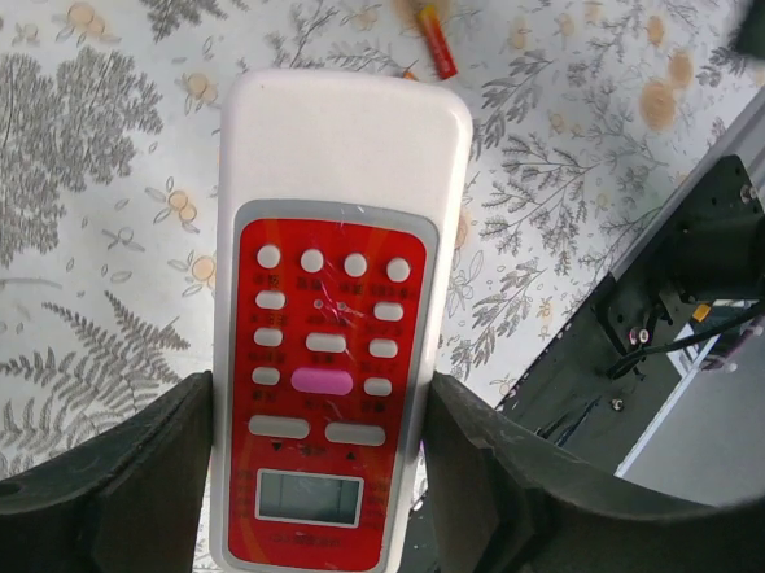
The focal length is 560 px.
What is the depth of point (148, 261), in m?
0.280
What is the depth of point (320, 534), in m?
0.146
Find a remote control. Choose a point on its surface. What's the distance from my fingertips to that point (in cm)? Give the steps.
Where the fingertips would meet: pixel (324, 387), depth ≈ 14.9 cm
Remote control: pixel (344, 143), depth ≈ 11.6 cm
Forward = object depth - fingertip depth = 11.6 - 14.9 = -3.3 cm
Right of the fingertips ≈ 0.4 cm
Down from the fingertips ≈ -5.5 cm
Distance = √(forward² + right² + down²) = √((-3.3)² + 0.4² + (-5.5)²) = 6.4 cm
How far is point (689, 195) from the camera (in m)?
0.440
